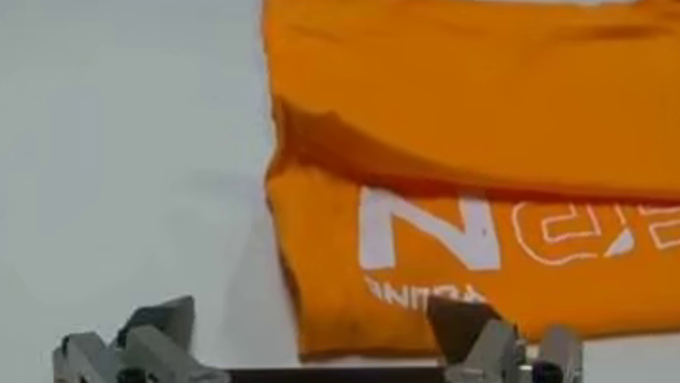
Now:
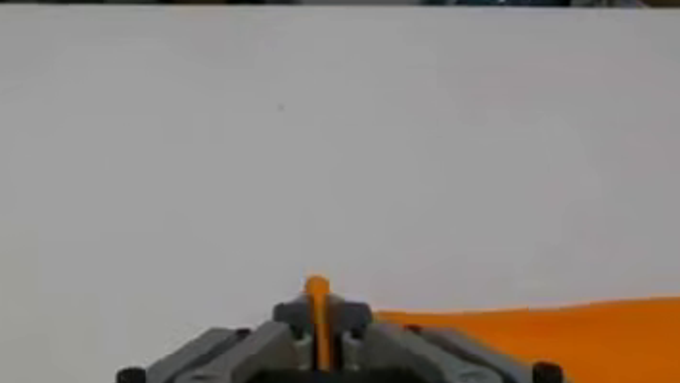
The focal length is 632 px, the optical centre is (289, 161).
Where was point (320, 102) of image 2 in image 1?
out of view
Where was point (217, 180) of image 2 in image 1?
[245, 17]
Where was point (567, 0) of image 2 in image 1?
hidden
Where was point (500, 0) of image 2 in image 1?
hidden
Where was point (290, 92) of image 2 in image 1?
out of view
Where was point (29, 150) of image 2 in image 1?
out of view
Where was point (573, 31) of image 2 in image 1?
out of view
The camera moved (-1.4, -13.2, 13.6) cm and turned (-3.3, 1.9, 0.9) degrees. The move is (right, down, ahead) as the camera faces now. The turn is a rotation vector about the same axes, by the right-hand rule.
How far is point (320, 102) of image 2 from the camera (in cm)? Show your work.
Same point in image 1: out of view, so can't triangulate
Depth by eye: about 34.9 cm
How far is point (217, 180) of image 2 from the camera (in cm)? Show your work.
Same point in image 1: (245, 17)
Lens distortion: small
Corrected for the turn = (245, 17) rotated by (3.3, -1.9, -0.9) degrees = (220, -21)
Shift in y = -21 - 180 = -201 px
Pixels from centre = -21 - 161 = -182 px
Depth = (focal length * move down - pixels from centre * move ahead) / shift = (632 * (-13.2) - (-182) * 13.6) / (-201) = (-8342.4 - (-2475.2)) / (-201) = -5867.2 / (-201) = 29.2 cm
